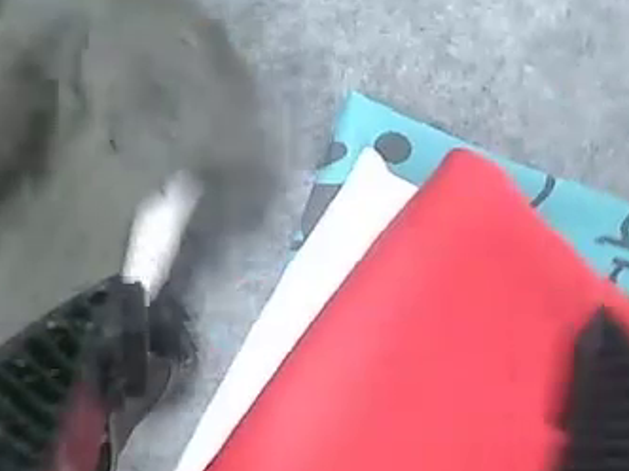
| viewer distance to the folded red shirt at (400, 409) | 21 centimetres |
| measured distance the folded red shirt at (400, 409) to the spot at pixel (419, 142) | 8 centimetres |
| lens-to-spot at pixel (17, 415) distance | 10 centimetres |
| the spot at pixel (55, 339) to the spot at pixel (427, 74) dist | 17 centimetres |
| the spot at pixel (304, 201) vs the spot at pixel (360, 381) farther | the spot at pixel (304, 201) |
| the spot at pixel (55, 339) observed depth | 11 centimetres |
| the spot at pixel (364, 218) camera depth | 23 centimetres |
